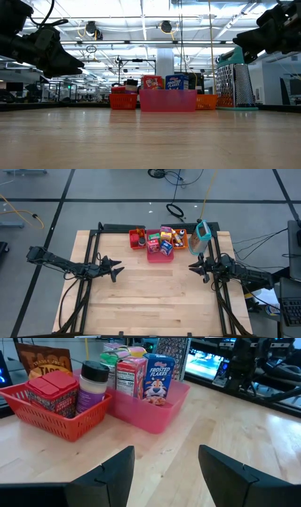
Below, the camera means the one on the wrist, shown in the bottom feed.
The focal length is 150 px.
offset to the red box at (x=51, y=391), gripper frame: 16.0 cm left, 2.4 cm up, 13.2 cm forward
the dark-capped shaker at (x=91, y=385) offset from gripper (L/R): 11.3 cm left
forward distance from the fingertips along the approach axis to the blue cereal box at (x=157, y=372): 29.3 cm
